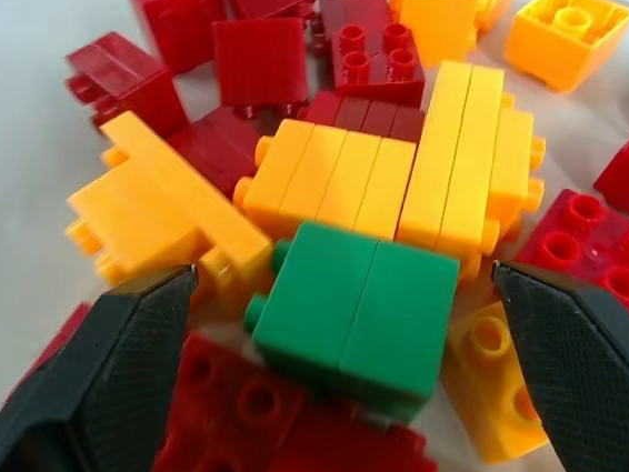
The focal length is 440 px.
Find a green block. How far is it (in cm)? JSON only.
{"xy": [392, 353], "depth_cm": 8.3}
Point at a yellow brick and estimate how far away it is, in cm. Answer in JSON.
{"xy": [378, 219], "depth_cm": 10.5}
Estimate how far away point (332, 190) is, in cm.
11.0
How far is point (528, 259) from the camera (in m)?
0.11
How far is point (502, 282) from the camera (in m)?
0.10
